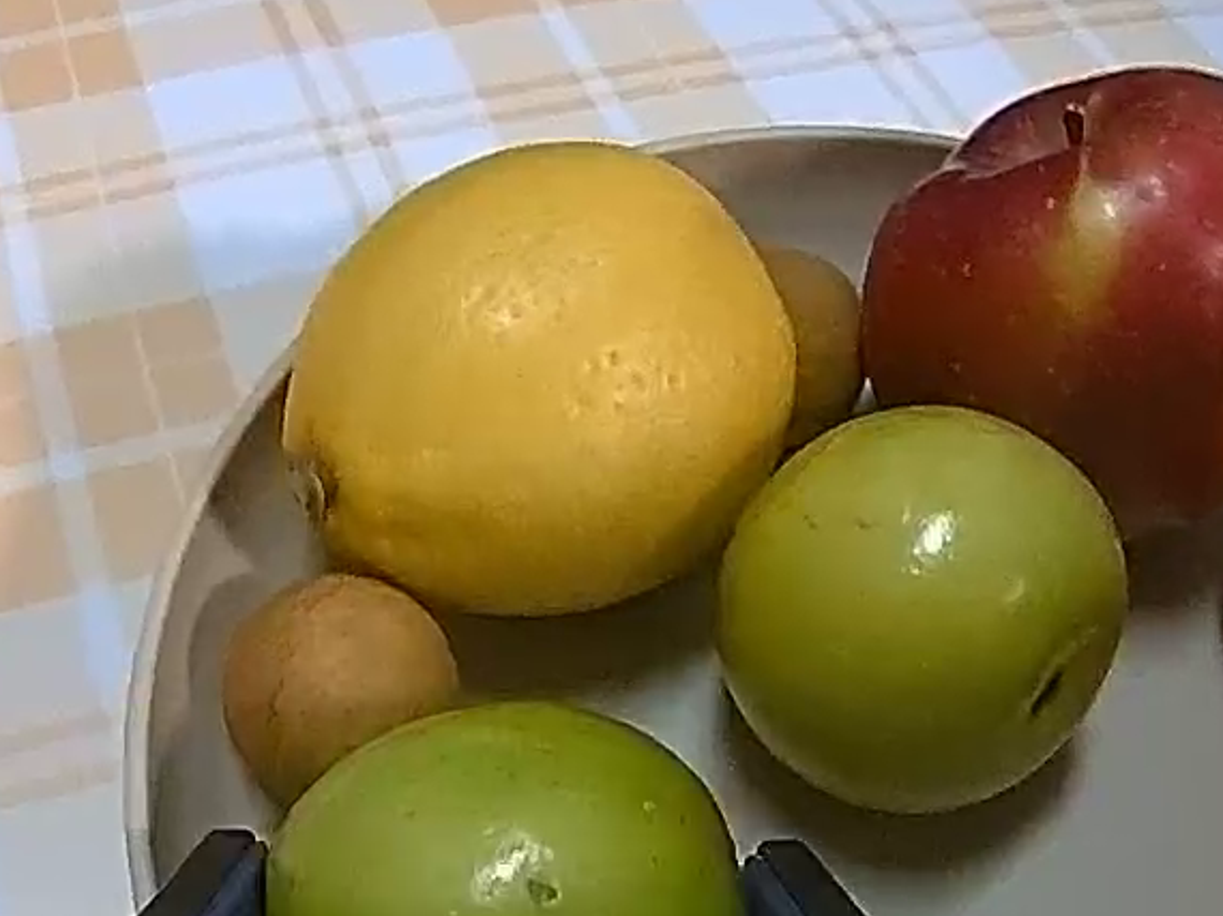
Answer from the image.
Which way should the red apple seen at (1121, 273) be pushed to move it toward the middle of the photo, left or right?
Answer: left
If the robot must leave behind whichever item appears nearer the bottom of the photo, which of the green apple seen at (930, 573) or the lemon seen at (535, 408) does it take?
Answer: the lemon
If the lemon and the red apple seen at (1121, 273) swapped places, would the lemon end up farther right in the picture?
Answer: yes
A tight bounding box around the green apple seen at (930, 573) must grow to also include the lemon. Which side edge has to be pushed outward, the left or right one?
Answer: left
